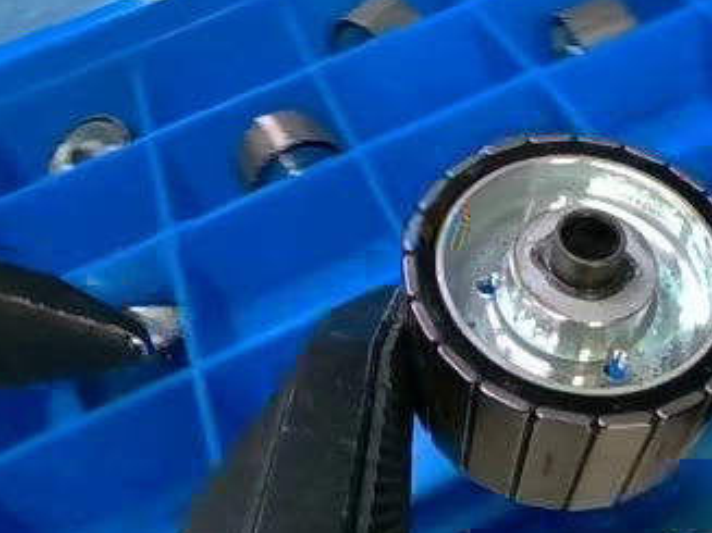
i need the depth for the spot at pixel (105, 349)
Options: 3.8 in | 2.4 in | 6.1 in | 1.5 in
6.1 in
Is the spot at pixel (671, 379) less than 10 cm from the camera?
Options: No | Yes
Yes
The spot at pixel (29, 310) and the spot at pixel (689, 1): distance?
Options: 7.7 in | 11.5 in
7.7 in
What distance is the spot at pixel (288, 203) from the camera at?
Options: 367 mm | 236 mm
236 mm
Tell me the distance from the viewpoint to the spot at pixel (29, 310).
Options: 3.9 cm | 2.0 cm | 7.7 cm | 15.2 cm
15.2 cm
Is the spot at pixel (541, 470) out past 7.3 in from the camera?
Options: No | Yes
No
